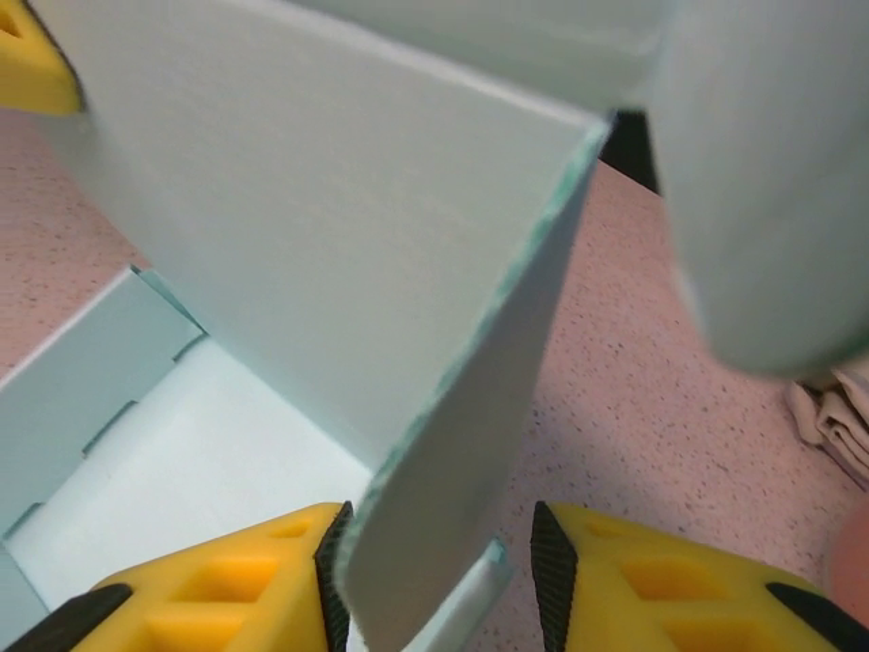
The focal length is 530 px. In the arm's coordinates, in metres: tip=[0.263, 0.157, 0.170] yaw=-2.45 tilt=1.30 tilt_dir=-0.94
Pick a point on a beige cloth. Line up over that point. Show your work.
Beige cloth: pixel (831, 414)
Where the gripper would land: (444, 529)
Gap right in the picture ≈ 0.269 m
Gap up in the picture ≈ 0.160 m
Picture right, in the arm's axes = (cos(yaw), sin(yaw)) = (cos(-2.45), sin(-2.45)) = (-0.770, -0.638)
Picture up, in the arm's axes = (-sin(yaw), cos(yaw)) = (0.638, -0.770)
Move = gap right × picture right + gap up × picture up = 0.269 × (-0.770, -0.638) + 0.160 × (0.638, -0.770) = (-0.105, -0.295) m
Goal = tip + move = (0.263, 0.157) + (-0.105, -0.295) = (0.158, -0.138) m
Distance to move = √((-0.105)² + (-0.295)²) = 0.313 m
Lined up before moving (within 0.02 m)? 0.313 ≥ 0.02, so no
